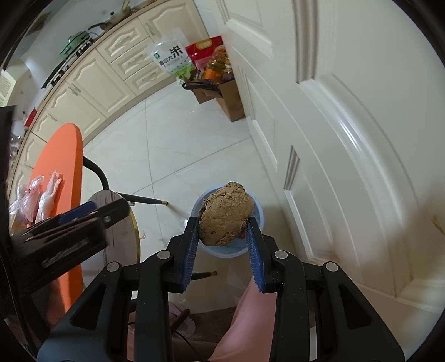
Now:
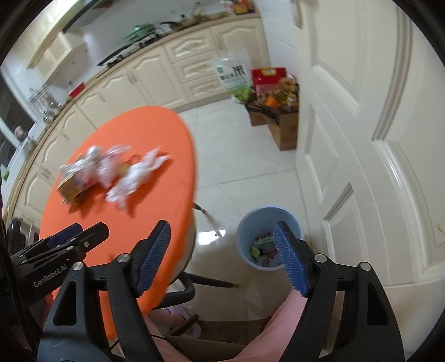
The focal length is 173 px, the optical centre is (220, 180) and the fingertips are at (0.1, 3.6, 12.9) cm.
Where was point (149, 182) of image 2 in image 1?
[53, 208]
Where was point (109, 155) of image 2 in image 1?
[28, 191]
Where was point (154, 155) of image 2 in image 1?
[52, 180]
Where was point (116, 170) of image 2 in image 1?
[33, 204]
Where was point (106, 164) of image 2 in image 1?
[25, 202]
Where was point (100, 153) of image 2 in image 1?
[25, 190]
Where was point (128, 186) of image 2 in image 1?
[40, 217]
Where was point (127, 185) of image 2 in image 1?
[39, 217]
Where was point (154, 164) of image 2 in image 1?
[53, 190]
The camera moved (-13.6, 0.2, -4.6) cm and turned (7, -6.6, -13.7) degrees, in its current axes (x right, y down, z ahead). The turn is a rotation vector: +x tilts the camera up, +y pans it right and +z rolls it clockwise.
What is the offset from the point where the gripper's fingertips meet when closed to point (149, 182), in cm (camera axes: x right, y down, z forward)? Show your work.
Same point in image 1: (53, 208)
Lens distortion: too large to triangulate
Depth ≈ 23.7 cm
Right of the camera ≈ -10.4 cm
Down from the camera ≈ 0.2 cm
From the fingertips = (right, down, depth) − fingertips = (-10.4, 0.2, 23.7) − (0.1, 3.6, 12.9) = (-10.5, -3.4, 10.8) cm
Would closing now pinch that exact spot? no
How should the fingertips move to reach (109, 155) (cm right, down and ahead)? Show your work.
Same point in image 1: (28, 191)
Lens distortion: too large to triangulate
Depth ≈ 23.7 cm
Right of the camera ≈ -18.2 cm
Down from the camera ≈ -4.0 cm
From the fingertips = (right, down, depth) − fingertips = (-18.2, -4.0, 23.7) − (0.1, 3.6, 12.9) = (-18.3, -7.6, 10.8) cm
Would closing now pinch that exact spot? no
